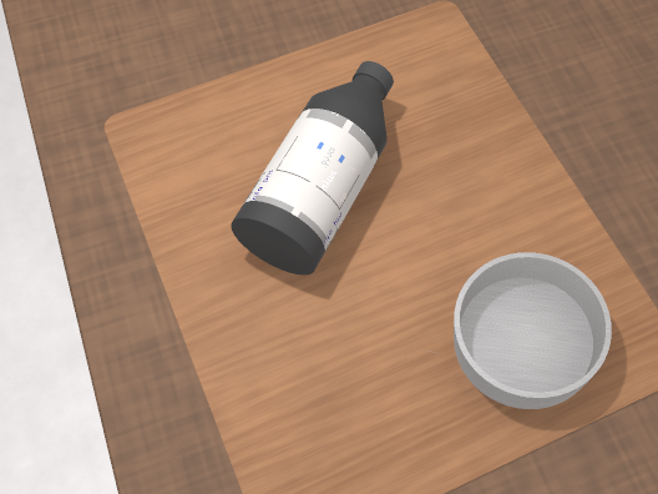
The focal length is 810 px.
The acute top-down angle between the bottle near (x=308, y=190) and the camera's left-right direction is 63 deg.
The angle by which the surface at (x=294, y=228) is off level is 31 deg.
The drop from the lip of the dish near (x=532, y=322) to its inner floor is 2.9 centimeters.
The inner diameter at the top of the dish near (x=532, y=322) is 9.9 centimeters.
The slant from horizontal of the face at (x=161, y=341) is 0 deg.
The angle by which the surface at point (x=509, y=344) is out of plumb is 90 deg.
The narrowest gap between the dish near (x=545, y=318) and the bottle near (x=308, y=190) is 10.0 centimeters.
